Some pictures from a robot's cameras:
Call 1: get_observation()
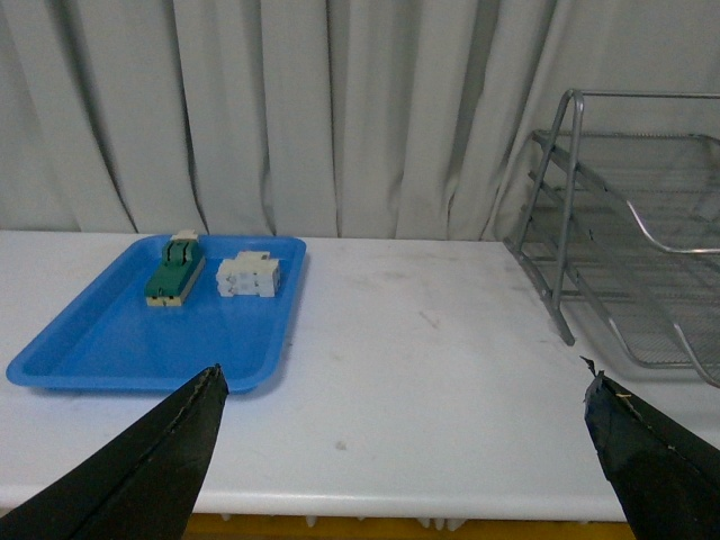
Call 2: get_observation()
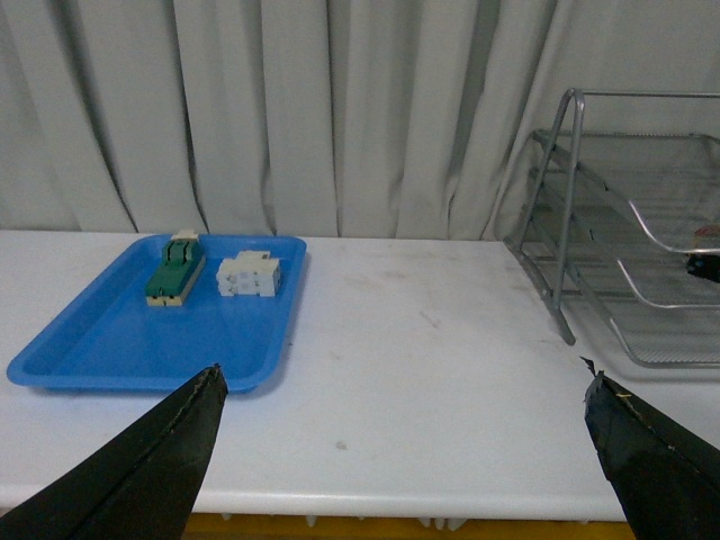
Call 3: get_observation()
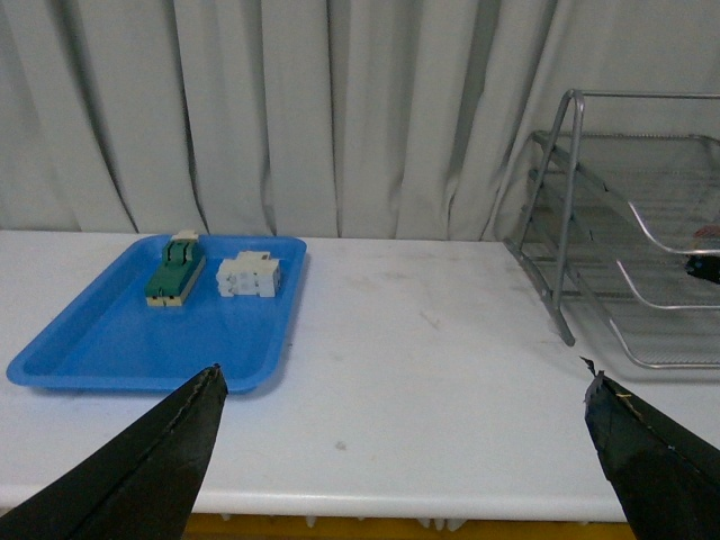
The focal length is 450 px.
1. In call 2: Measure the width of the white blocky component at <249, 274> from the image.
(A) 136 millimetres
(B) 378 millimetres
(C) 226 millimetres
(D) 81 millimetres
(D) 81 millimetres
